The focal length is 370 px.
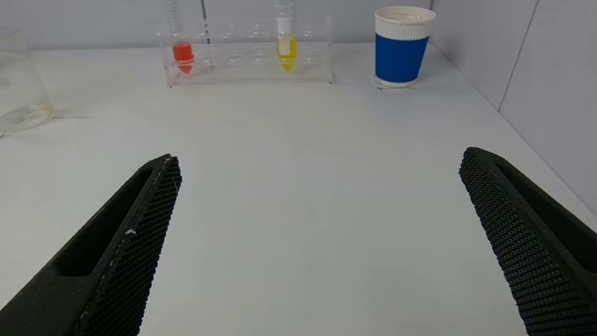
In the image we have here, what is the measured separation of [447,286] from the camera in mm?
259

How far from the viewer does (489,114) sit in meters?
0.460

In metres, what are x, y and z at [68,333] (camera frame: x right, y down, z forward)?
(-0.040, 0.029, 0.063)

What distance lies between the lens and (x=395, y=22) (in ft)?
1.518

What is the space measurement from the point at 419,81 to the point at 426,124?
12.5 centimetres

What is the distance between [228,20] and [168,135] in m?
0.327

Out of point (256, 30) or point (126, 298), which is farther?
point (256, 30)

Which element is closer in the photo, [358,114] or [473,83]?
[358,114]

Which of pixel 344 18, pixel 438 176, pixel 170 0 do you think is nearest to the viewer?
pixel 438 176

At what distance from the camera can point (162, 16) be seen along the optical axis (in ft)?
2.155

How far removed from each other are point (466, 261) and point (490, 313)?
0.144 ft

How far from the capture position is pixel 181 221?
1.027 feet

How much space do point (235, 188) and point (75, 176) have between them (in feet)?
0.539

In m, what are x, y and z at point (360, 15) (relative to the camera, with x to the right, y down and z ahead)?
(0.109, -0.268, 0.666)

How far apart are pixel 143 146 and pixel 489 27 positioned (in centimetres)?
44.9

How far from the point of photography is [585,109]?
0.329 meters

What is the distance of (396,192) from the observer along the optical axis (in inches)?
13.46

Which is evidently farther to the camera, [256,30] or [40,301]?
[256,30]

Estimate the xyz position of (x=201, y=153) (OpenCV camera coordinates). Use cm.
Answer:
(-10.3, -1.5, 39.5)

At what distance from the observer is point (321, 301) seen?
25.0cm

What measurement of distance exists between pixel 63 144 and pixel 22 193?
8.5 cm

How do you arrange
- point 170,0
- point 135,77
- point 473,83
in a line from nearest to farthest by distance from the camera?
point 473,83
point 135,77
point 170,0

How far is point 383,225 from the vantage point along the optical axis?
1.010ft
